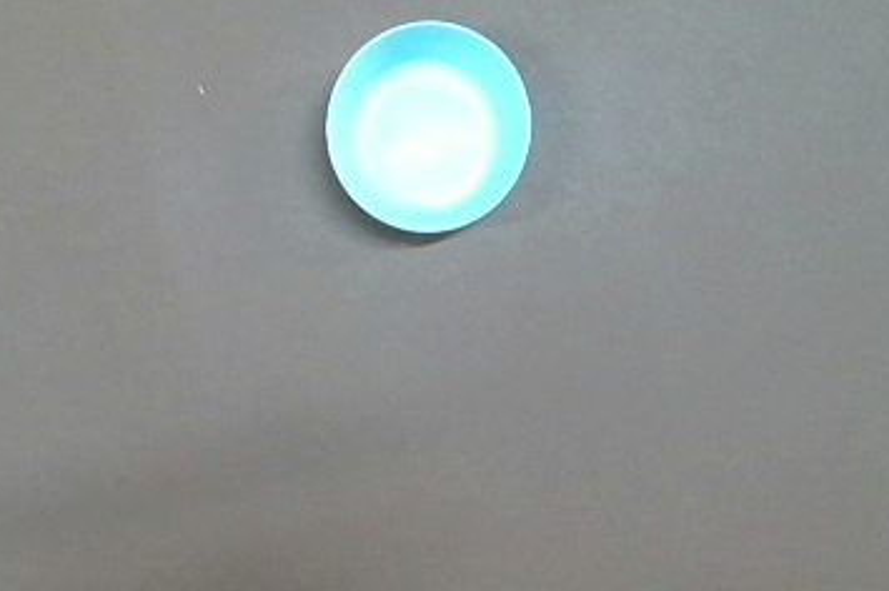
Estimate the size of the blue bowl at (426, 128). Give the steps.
Actual size ≈ 12.2 cm
Opposite edges: (428, 21), (428, 231)
Size in pixels = 231 - 21 = 210 px
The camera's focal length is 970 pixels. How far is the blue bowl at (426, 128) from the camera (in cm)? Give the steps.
Depth = focal length * actual size / size in pixels = 970 * 12.2 / 210 = 56.4 cm
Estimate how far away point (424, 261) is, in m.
0.616
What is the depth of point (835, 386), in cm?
62.3
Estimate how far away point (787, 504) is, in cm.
63.6
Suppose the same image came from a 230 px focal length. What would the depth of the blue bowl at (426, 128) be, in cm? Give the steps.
Depth = focal length * actual size / size in pixels = 230 * 12.2 / 210 = 13.4 cm
